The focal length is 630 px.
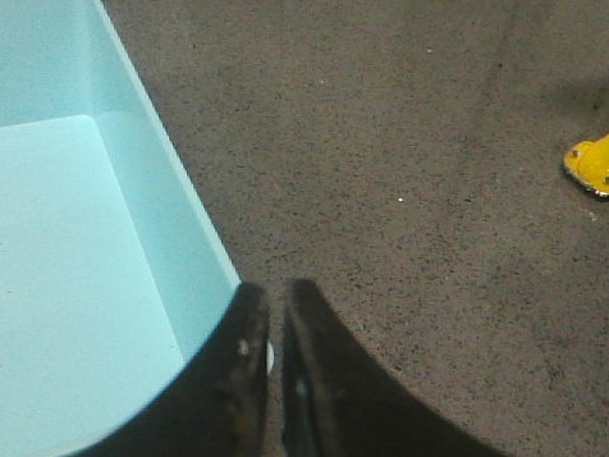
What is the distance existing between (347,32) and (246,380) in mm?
581

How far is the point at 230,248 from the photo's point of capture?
38.7cm

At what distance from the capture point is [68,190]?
401mm

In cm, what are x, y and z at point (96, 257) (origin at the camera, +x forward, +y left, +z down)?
(36.5, 12.1, 1.7)

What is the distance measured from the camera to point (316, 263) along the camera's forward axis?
388 mm

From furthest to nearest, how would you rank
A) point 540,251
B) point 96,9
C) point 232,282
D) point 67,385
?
point 540,251 → point 96,9 → point 67,385 → point 232,282

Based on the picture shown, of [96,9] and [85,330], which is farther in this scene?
[96,9]

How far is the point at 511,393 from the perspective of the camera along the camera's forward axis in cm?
33.8

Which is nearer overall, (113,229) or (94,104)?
(113,229)

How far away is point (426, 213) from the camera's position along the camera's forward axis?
431 mm

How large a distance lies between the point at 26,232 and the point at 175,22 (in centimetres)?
30.4

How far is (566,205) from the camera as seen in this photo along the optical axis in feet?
1.492

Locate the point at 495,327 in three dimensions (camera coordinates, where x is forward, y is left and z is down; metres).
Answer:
(0.367, -0.107, 0.055)

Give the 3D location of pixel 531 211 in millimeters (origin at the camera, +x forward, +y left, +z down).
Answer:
(445, -156, -12)

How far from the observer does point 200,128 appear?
0.475 meters

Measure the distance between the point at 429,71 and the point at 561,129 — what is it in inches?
4.93

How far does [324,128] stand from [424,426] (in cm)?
43.6

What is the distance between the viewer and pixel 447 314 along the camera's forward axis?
0.370 meters

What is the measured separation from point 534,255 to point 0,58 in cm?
36.8

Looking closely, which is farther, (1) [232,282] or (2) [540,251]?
(2) [540,251]

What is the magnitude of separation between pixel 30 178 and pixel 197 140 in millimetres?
121

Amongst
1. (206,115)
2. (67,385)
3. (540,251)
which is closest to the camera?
(67,385)

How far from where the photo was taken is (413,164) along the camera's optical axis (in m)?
0.471
